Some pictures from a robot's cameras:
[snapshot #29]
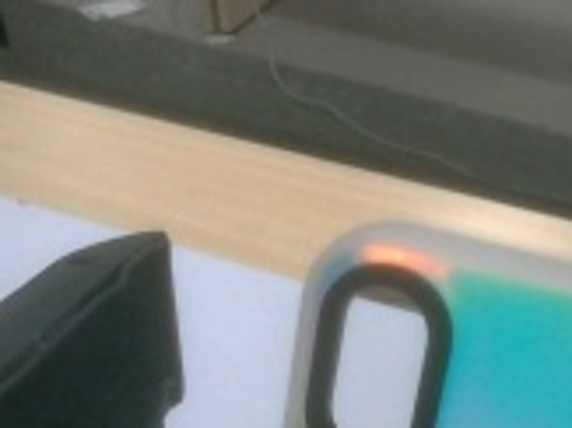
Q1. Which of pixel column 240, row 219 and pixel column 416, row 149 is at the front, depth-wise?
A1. Pixel column 240, row 219

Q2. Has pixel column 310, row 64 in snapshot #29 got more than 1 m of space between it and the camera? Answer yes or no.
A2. Yes

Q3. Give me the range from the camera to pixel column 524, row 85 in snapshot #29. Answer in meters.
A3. 1.64 m

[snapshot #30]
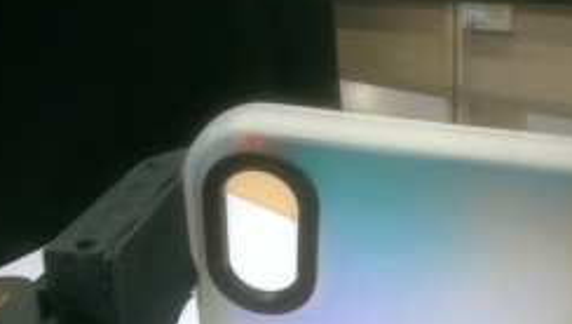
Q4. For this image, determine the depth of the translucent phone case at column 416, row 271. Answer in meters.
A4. 0.08 m

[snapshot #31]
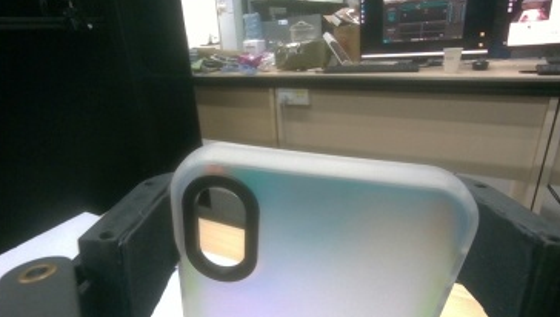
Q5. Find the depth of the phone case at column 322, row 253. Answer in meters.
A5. 0.08 m

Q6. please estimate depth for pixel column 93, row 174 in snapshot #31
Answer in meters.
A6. 1.41 m

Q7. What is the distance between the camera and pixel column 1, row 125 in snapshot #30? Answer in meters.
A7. 1.17 m

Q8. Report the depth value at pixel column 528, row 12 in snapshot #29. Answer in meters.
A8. 1.93 m

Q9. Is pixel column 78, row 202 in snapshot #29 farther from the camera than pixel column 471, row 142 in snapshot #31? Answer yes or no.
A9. No

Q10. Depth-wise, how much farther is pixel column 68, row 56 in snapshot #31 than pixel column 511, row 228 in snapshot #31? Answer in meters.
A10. 1.22 m

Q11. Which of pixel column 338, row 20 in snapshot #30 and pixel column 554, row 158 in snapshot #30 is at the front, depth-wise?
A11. Pixel column 554, row 158 in snapshot #30

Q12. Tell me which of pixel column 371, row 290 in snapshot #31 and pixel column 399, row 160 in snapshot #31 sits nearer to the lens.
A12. Pixel column 371, row 290 in snapshot #31

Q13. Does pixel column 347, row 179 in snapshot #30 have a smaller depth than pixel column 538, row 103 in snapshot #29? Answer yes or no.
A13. Yes

